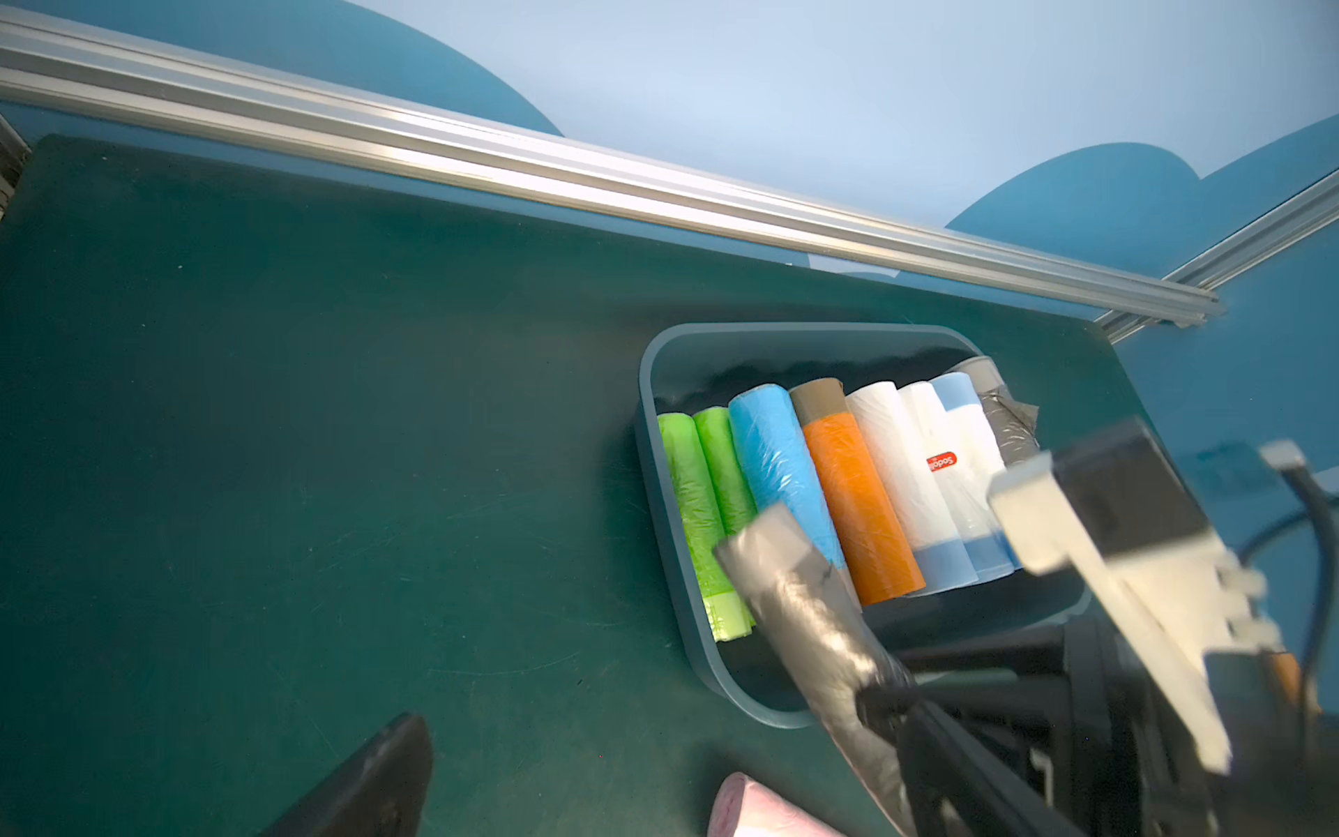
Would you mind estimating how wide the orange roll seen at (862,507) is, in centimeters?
3.8
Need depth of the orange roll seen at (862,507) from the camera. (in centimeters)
29.8
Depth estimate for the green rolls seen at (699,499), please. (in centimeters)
31.2
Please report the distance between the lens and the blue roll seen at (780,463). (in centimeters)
29.7
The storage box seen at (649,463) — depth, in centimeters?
30.1
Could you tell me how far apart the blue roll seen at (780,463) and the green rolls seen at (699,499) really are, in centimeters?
5.7
